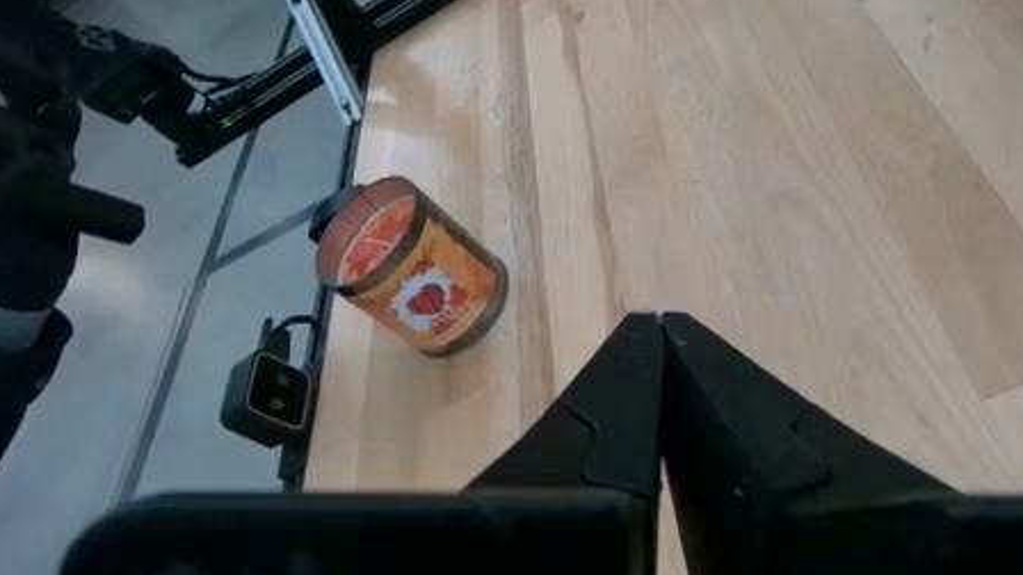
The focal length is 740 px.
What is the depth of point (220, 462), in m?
1.93
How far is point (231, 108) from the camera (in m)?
0.85
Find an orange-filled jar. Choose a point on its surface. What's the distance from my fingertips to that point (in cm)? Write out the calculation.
Where the fingertips would meet: at (653, 341), depth ≈ 10.9 cm
Orange-filled jar: at (403, 258), depth ≈ 40.2 cm
Forward = object depth − fingertip depth = 40.2 − 10.9 = 29.3 cm
Right of the fingertips ≈ -10.8 cm
Down from the fingertips ≈ 0.5 cm
Straight-line distance = √(forward² + right² + down²) = √(29.3² + (-10.8)² + 0.5²) = 31.2 cm
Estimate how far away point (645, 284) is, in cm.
40.9
